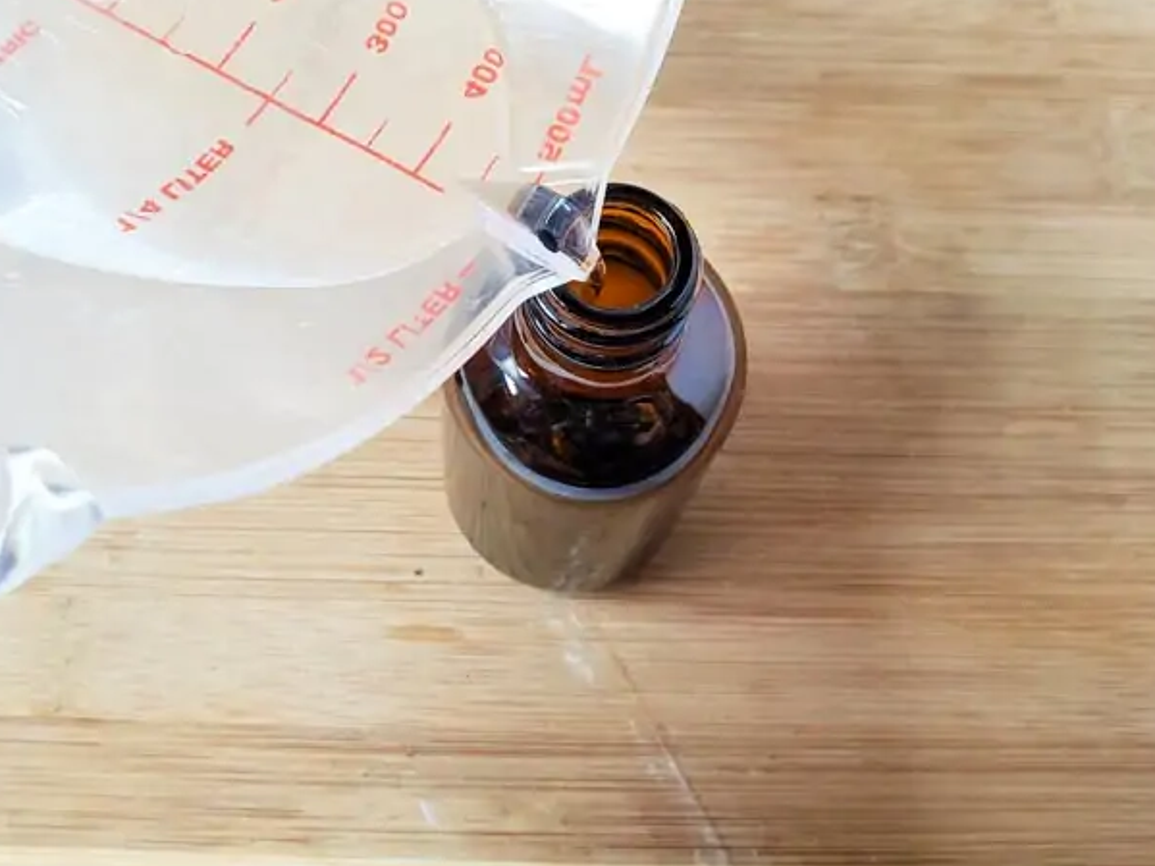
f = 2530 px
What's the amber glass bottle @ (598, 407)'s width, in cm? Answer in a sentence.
The physical width of the amber glass bottle @ (598, 407) comes out to 4.2 centimetres.

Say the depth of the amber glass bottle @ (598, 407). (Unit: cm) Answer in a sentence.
The camera is separated from the amber glass bottle @ (598, 407) by 42.0 centimetres.

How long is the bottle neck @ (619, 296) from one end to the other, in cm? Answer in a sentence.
In the real world, the longest dimension of the bottle neck @ (619, 296) is about 3.2 centimetres.

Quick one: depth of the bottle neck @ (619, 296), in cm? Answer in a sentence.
The distance from the camera to the bottle neck @ (619, 296) comes out to 41.9 centimetres.

